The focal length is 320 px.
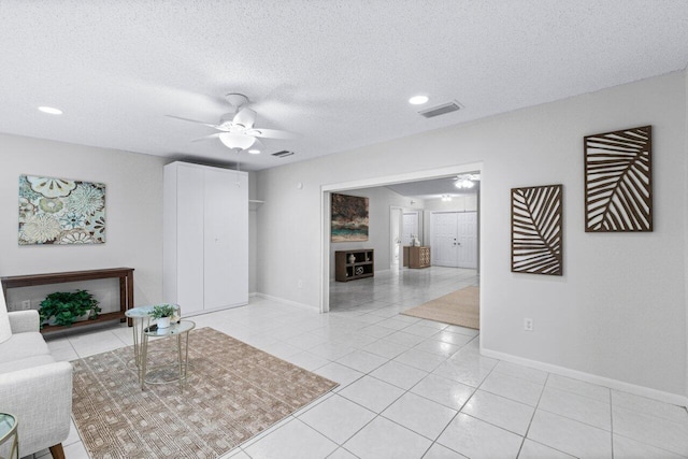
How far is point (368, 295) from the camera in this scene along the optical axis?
639 cm

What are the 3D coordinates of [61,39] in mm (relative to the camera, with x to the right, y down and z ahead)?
(-1740, -1173, 1958)

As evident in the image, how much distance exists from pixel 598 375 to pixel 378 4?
3.26 meters

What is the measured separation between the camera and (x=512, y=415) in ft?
7.31

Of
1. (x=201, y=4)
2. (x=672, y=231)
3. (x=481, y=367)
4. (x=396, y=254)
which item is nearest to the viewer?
(x=201, y=4)

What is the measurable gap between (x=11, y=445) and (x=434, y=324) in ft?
13.3

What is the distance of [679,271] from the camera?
2.36 m

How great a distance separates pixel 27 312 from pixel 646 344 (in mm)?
5134

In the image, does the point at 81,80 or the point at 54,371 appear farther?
the point at 81,80

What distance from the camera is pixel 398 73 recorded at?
2.40 meters

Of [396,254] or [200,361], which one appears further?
[396,254]

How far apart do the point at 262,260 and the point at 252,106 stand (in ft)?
12.1

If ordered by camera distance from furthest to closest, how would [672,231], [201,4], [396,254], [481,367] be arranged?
[396,254] → [481,367] → [672,231] → [201,4]

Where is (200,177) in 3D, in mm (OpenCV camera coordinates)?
(-2228, -801, 4930)

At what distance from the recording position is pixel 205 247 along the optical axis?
499cm

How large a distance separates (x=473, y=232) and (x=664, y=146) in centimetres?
848

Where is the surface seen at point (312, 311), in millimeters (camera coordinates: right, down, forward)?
(-510, 1314, 5105)

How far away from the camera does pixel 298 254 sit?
5434 millimetres

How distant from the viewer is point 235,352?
133 inches

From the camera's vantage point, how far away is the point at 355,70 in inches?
92.8

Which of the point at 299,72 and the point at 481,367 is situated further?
the point at 481,367

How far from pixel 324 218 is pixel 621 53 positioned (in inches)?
151

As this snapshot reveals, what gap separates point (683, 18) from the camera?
1.78 meters
